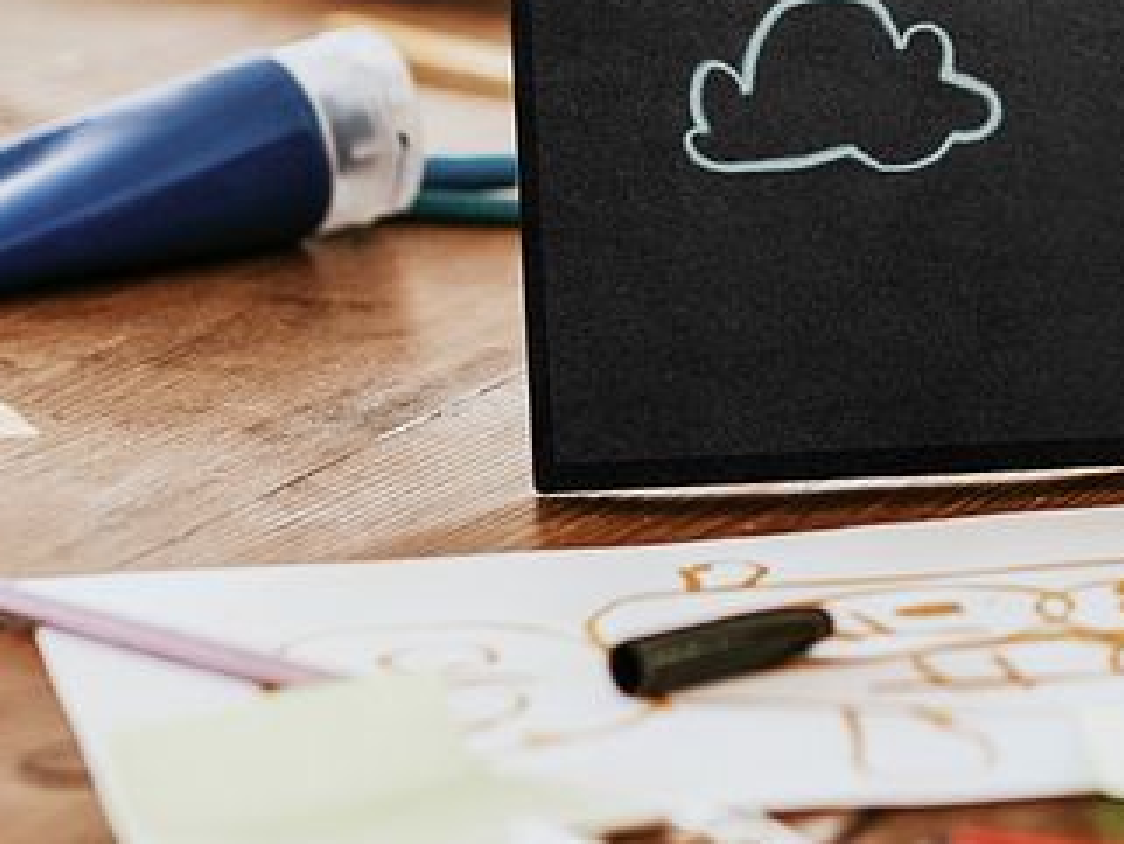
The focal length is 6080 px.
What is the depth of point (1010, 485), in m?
1.186
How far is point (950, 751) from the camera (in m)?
1.047
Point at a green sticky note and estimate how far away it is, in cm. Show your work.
Position in the image: (313, 789)
Edges: (99, 793), (576, 800)
Size in the image = sqrt((576 - 99)^2 + (800 - 793)^2) = 477 px
Physical size ≈ 8.0 cm
Depth = focal length * physical size / size in the image = 6080 * 8.0 / 477 = 102.0 cm
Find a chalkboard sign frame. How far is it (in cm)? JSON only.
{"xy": [824, 8], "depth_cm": 120.5}
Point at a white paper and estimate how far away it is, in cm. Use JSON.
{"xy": [926, 642], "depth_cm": 109.7}
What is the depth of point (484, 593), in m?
1.119
